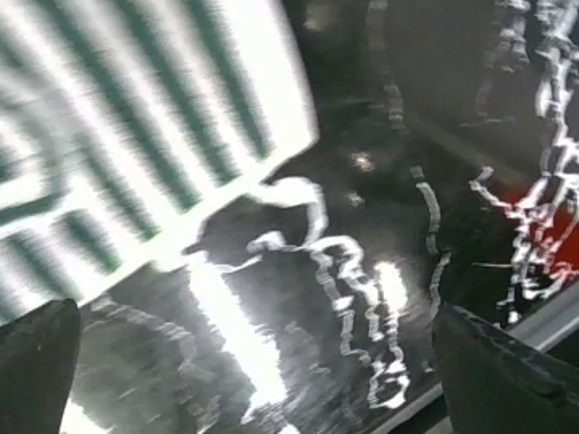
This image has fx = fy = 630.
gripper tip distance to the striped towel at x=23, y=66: 9.0 cm
